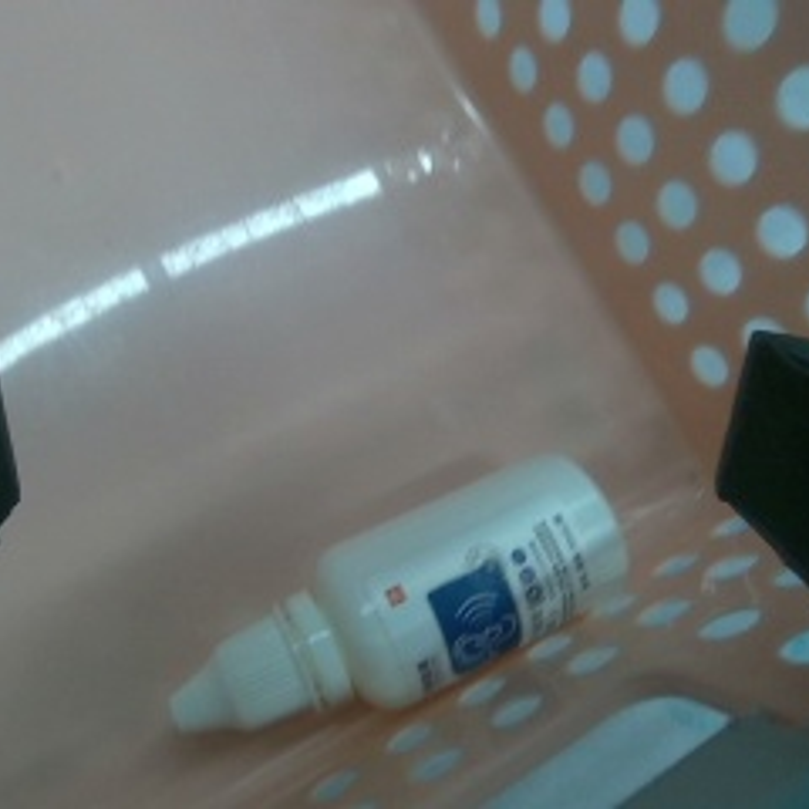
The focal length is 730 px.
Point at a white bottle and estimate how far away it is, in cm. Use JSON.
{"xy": [456, 581], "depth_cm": 12.2}
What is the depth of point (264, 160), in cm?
16.8
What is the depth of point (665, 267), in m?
0.148
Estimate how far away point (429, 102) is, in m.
0.177
